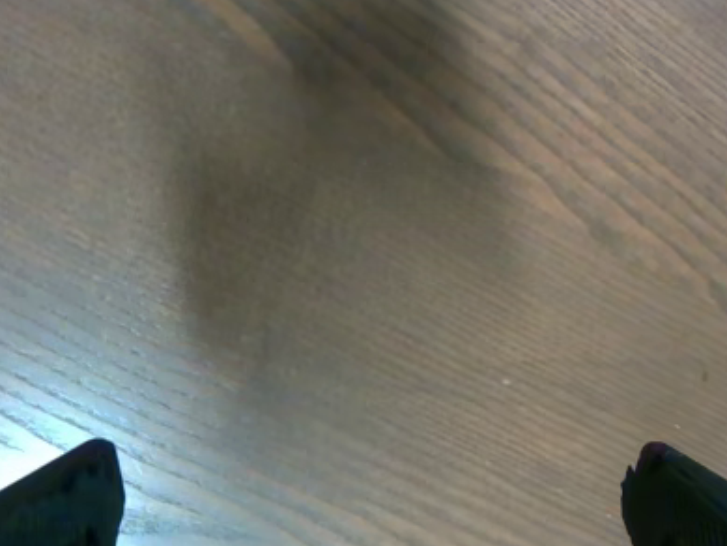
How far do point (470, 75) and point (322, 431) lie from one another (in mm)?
175

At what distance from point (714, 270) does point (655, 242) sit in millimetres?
41

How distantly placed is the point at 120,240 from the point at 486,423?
6.89 inches

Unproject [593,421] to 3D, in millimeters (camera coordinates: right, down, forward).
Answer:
(111, 71, 292)

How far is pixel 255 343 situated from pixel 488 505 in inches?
5.05

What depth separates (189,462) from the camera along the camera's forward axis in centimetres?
23.8

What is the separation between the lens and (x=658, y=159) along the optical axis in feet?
1.030

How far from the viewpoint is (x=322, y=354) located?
0.256 metres

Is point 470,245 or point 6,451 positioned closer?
point 6,451

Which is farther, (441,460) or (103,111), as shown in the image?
(441,460)

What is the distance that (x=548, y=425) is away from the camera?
0.933 feet

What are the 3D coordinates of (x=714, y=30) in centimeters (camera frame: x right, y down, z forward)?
(19.6, -13.5, 33.1)

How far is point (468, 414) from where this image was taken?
0.273m

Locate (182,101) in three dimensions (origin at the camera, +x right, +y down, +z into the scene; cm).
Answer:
(-7.4, -7.0, 24.6)

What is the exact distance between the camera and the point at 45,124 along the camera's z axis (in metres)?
0.231

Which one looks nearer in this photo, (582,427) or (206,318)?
(206,318)

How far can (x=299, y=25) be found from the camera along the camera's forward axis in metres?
0.262

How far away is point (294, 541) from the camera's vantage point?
0.248 meters

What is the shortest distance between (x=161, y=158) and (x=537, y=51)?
0.611ft

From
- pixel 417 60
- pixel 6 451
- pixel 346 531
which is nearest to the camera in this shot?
pixel 6 451

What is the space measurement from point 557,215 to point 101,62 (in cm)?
21.2

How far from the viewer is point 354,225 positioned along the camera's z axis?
0.864ft

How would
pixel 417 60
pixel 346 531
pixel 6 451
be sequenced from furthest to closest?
pixel 417 60, pixel 346 531, pixel 6 451
